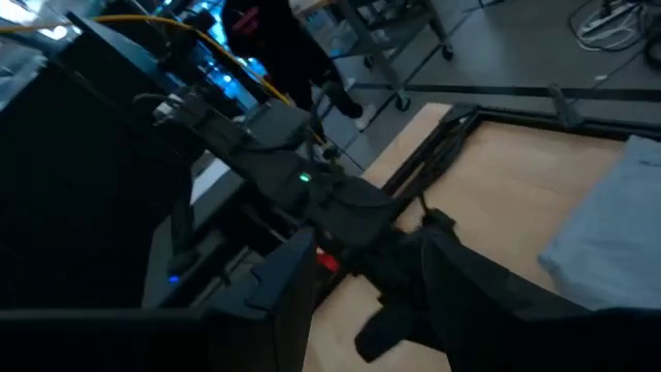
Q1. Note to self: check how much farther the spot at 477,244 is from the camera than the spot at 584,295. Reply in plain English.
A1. by 15.4 centimeters

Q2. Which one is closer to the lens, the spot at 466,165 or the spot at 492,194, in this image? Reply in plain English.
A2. The spot at 492,194 sits closer.

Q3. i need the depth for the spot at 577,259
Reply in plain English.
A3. The depth is 35.6 centimeters.

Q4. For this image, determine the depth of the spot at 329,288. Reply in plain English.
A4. Approximately 60.9 centimeters.

